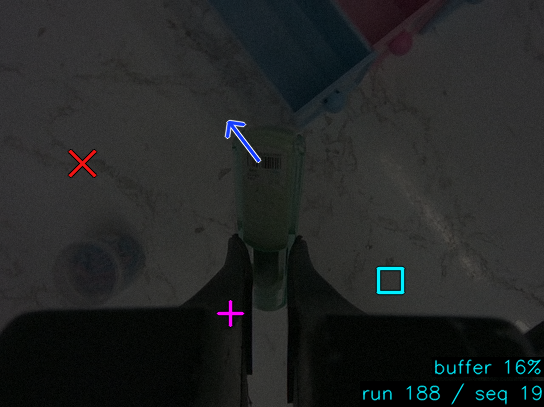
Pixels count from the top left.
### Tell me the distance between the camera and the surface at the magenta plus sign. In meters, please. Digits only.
0.071

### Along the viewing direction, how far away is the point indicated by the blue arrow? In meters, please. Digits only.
0.323

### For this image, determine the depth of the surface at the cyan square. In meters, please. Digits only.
0.327

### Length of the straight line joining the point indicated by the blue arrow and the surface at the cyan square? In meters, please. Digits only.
0.221

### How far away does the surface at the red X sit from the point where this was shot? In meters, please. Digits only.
0.331

